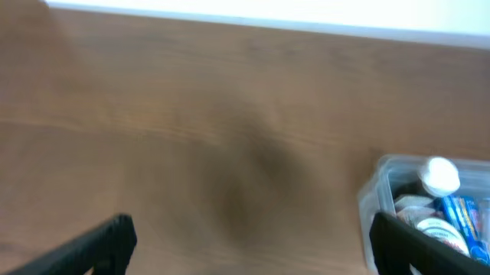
Is the white cap less than 61 centimetres from the gripper's fingertips? (Y/N)
Y
